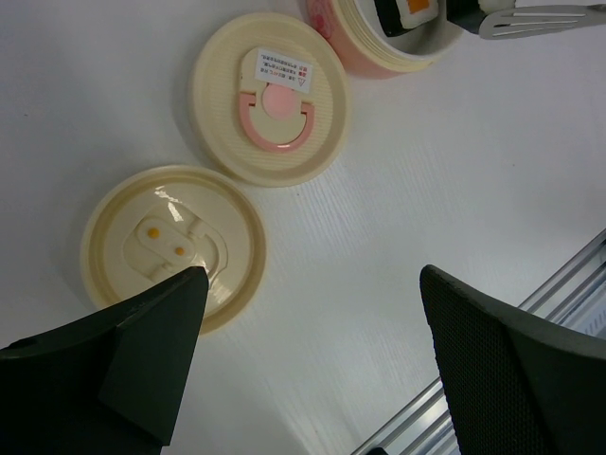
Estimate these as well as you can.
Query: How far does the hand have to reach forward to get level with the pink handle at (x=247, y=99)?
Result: 13.9 centimetres
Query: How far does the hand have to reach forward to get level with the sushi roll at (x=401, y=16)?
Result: 20.5 centimetres
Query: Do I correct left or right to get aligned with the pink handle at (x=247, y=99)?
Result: left
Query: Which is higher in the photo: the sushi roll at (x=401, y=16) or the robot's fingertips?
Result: the sushi roll at (x=401, y=16)
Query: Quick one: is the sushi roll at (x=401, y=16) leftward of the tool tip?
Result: no
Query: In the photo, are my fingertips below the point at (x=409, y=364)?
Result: no
